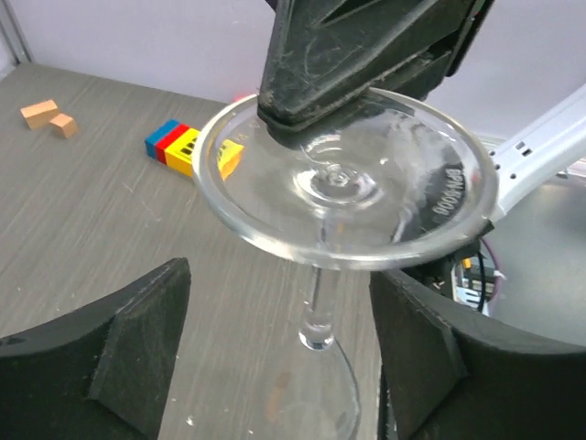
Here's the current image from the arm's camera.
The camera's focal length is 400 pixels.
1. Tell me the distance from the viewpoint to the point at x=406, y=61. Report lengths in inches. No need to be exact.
about 5 inches
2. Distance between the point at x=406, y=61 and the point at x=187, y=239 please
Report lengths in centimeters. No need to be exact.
about 44 centimeters
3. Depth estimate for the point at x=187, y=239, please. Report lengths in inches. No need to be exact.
about 21 inches
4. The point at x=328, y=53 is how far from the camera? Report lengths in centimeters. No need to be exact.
about 11 centimeters
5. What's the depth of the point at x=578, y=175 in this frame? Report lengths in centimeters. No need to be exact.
about 70 centimeters
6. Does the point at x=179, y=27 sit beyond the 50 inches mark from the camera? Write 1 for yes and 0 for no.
0
